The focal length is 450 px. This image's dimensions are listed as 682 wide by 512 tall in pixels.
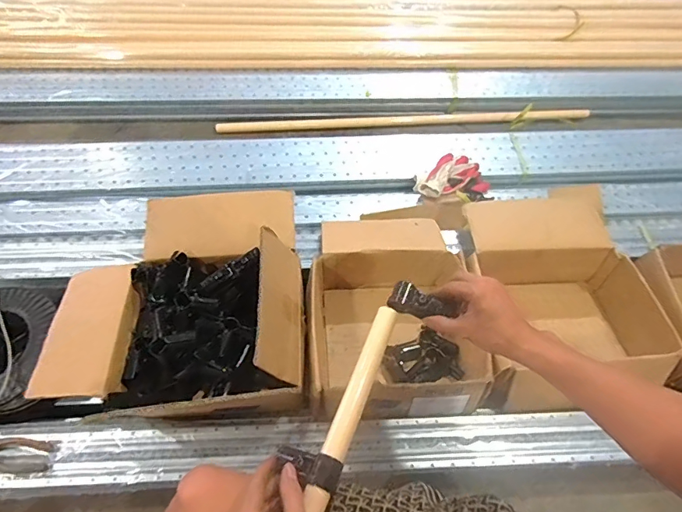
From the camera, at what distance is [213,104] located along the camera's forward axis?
4.489 feet

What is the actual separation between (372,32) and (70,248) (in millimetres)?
1112

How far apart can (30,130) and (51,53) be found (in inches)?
9.52

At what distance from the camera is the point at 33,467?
0.743 metres

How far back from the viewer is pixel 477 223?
0.974 metres

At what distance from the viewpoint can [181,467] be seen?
762mm

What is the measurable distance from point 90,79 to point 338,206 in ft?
2.889

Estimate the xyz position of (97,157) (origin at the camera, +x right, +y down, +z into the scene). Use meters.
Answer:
(-0.654, -0.263, 1.221)

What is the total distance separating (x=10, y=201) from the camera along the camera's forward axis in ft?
3.750

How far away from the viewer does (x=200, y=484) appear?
50.1cm

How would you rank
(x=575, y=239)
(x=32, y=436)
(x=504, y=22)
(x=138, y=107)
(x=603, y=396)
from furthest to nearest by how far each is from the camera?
(x=504, y=22), (x=138, y=107), (x=575, y=239), (x=32, y=436), (x=603, y=396)

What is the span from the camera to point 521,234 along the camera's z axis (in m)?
0.986

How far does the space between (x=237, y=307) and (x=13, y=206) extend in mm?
703

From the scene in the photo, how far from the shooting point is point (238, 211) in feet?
3.059

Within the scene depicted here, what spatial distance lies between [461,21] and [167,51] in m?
0.973

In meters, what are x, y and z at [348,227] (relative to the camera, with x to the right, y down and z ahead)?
(0.016, -0.063, 1.025)

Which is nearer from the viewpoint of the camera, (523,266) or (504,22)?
(523,266)

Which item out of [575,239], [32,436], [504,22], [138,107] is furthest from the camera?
[504,22]

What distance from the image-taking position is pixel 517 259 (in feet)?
3.238

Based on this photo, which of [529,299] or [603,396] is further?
[529,299]

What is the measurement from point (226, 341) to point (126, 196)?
54.5cm

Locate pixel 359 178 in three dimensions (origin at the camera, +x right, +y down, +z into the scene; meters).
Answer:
(0.050, -0.207, 1.208)

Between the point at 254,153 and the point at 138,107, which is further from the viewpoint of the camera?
the point at 138,107
